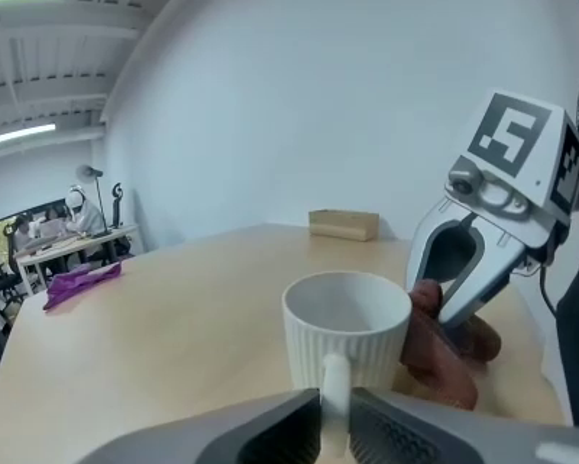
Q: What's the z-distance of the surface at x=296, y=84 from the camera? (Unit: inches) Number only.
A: 33.1
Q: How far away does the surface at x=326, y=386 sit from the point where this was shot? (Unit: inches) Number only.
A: 3.5
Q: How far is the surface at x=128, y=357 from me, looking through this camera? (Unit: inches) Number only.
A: 8.3
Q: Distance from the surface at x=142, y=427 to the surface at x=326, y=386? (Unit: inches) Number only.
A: 6.9
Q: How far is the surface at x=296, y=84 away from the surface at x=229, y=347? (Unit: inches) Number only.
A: 37.7
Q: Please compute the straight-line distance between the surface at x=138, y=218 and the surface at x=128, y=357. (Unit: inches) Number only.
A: 113.7
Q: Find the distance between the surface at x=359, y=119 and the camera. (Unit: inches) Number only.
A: 27.8
